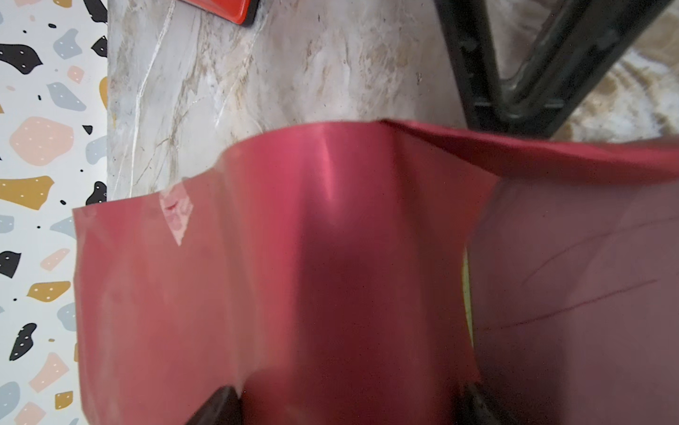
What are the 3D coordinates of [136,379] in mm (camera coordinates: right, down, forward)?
(-87, 67, 136)

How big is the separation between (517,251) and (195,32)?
0.293 metres

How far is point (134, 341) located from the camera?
138 mm

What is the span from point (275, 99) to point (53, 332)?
18.52 inches

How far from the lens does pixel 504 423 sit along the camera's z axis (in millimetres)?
70

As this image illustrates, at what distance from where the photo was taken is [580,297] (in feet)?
0.329

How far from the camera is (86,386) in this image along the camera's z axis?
167 mm

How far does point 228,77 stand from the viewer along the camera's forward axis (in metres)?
0.243

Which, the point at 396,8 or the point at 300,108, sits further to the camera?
the point at 300,108

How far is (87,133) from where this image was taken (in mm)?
462

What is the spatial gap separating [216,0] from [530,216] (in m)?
0.212

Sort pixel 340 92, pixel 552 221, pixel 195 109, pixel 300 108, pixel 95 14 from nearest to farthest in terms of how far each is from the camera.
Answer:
pixel 552 221, pixel 340 92, pixel 300 108, pixel 195 109, pixel 95 14

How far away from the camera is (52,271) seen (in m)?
0.437

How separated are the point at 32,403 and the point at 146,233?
49.0 cm

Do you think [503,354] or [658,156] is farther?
[503,354]

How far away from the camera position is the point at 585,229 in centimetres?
10.0

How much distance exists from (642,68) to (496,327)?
3.56 inches

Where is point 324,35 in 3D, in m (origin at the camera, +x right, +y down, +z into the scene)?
(-0.008, -0.091, 0.179)

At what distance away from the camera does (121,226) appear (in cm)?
14.9

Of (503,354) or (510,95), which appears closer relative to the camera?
(510,95)

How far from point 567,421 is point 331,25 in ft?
0.639

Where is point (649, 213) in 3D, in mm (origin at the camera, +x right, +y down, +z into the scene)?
(93, 0, 90)

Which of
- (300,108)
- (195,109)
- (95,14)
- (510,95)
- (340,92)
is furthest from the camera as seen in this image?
(95,14)
